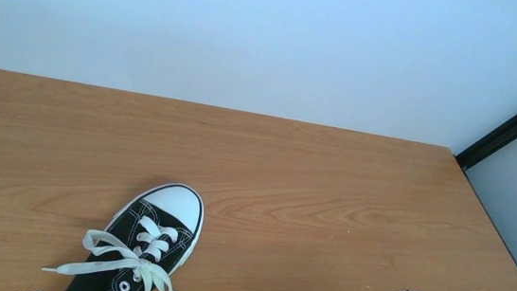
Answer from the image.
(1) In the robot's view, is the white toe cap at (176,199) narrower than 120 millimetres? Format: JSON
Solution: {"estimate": true}
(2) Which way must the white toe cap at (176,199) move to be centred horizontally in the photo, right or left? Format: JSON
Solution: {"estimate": "right"}
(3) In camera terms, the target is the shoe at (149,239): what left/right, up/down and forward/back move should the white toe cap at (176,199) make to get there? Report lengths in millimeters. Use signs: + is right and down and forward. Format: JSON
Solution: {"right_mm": -24, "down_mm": 39, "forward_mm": -45}
